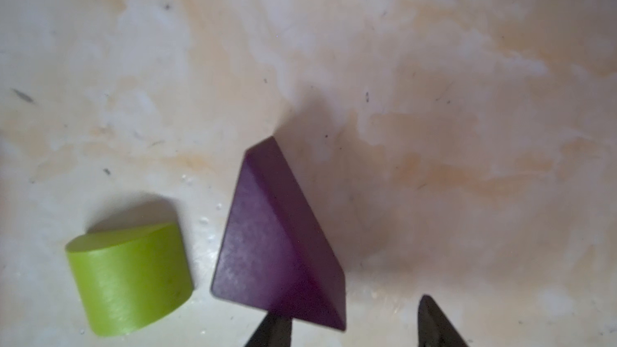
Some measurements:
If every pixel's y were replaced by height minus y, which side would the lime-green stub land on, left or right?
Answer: left
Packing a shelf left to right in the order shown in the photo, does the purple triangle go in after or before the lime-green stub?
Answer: after
